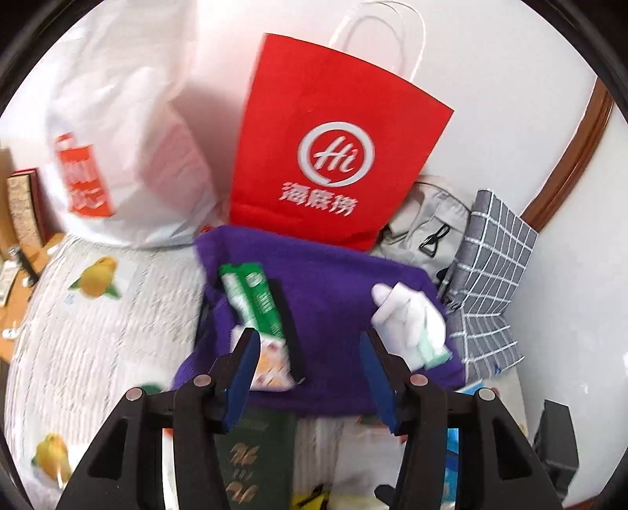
sensor-to-small orange sachet at x=270, y=366 distance - 217 mm.
camera range to the green packet at x=255, y=299 - 272 mm.
estimated depth of the black strip at x=287, y=326 - 270 mm.
measured distance the folded purple towel at x=330, y=310 to the black strip at x=287, y=326 - 65 mm.
point-to-point distance the grey checked cloth at x=493, y=270–the small orange sachet at x=270, y=366 - 392 mm.
lens-to-grey checked cloth at x=493, y=270 distance - 335 mm.
the red paper bag at x=334, y=148 to the green packet at x=255, y=299 dist - 193 mm.
